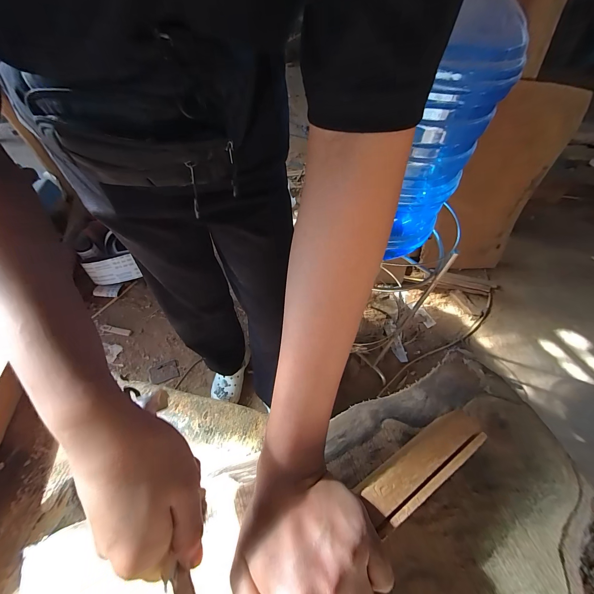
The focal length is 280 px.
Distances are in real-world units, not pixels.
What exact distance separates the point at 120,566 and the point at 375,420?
0.699 ft

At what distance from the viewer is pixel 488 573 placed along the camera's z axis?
20.7 cm

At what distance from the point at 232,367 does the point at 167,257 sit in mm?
519

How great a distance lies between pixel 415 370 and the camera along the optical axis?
3.401ft

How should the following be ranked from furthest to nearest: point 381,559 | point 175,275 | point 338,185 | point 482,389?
point 175,275
point 482,389
point 381,559
point 338,185

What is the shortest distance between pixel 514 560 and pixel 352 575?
156 millimetres

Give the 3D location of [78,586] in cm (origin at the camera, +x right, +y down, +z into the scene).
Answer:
(-15.9, 21.2, 20.2)

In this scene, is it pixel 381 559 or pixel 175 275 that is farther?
pixel 175 275

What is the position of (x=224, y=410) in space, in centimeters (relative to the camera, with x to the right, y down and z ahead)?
(-7.7, 12.1, 29.6)

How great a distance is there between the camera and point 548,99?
1.000m

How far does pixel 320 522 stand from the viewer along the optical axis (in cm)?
17.0

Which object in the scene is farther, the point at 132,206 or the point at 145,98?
the point at 132,206

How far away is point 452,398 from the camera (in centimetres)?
28.5

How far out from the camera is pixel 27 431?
10.91 inches

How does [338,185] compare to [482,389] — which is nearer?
[338,185]

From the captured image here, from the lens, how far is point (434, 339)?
43.96 inches

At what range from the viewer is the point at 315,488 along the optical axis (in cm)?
18.8

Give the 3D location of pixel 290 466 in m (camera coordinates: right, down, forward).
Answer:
(-0.004, 0.113, 0.185)

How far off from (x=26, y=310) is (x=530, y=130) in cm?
154.3

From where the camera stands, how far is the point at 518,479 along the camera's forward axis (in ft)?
0.793

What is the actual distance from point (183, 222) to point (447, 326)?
1117 mm

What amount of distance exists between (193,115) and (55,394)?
0.755 feet

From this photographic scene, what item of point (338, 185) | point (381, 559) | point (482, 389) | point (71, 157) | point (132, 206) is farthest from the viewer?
point (132, 206)
